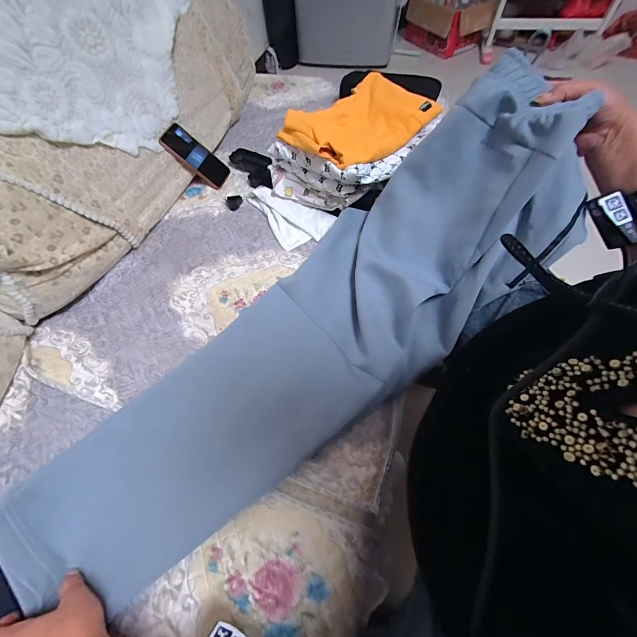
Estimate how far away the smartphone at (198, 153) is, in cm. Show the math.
Opposite edges: (164, 131), (224, 183)
Physical size across the line of sight ≈ 18.4 cm
Size in pixels = √((224 − 164)² + (183 − 131)²) = 79 px
Focal length ≈ 310 px
Depth = focal length × physical size / size in pixels = 310 × 18.4 / 79 = 72.2 cm
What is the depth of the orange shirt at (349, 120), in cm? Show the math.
Opposite edges: (277, 138), (441, 107)
Physical size across the line of sight ≈ 33.1 cm
Size in pixels = √((441 − 277)² + (138 − 107)²) = 167 px
Depth = focal length × physical size / size in pixels = 310 × 33.1 / 167 = 61.4 cm
